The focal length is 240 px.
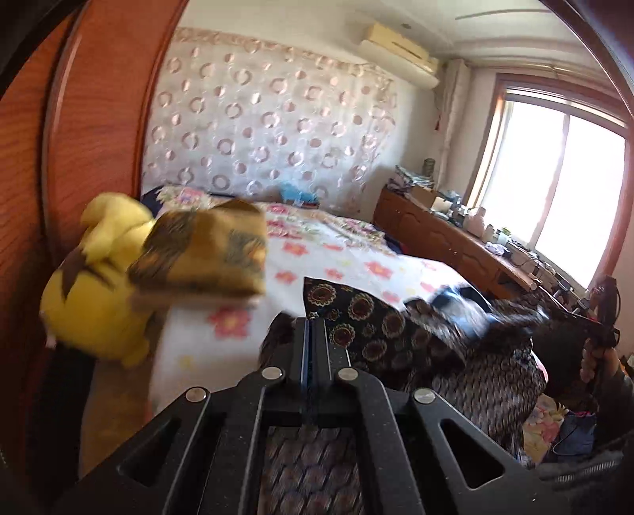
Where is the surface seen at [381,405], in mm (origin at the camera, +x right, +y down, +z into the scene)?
(20, 40, 61)

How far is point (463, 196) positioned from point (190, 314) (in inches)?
85.83

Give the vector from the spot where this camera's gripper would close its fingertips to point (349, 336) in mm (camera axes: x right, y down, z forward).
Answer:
(23, 6, 9)

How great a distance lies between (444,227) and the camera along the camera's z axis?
4.967 ft

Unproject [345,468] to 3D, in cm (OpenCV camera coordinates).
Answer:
(2.6, 15.2, 13.7)

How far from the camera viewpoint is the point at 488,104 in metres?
1.328

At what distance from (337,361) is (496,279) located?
57.83 inches

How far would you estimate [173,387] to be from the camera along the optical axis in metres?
0.163

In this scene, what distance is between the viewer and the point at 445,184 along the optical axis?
190.7cm

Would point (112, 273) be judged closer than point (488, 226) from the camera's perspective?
Yes

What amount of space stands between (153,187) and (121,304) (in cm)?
183.4

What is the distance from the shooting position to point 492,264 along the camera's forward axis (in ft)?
3.745

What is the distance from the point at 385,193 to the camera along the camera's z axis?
2.178m

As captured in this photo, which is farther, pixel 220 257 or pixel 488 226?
pixel 488 226

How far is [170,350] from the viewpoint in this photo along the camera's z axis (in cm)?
19.4

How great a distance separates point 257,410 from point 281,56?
2140 mm

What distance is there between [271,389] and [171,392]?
5.80 inches

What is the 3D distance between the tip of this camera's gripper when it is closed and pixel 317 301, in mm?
20

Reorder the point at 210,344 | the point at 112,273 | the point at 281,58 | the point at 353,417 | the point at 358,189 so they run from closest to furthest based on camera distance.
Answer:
the point at 353,417
the point at 210,344
the point at 112,273
the point at 281,58
the point at 358,189

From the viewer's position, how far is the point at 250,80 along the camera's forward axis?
4.699 feet

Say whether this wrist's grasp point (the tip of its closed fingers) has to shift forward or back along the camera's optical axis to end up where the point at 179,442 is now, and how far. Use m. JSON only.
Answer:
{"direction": "back", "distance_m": 0.087}

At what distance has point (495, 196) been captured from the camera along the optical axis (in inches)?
59.46

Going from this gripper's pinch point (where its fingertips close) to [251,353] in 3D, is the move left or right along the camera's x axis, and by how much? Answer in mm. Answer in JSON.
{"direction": "left", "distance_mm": 58}

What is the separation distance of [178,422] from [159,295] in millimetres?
225

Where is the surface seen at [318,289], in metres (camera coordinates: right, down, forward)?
(0.004, 0.014, 0.145)

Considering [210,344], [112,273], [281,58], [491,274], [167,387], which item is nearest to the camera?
[167,387]

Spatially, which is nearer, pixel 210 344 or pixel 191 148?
pixel 210 344
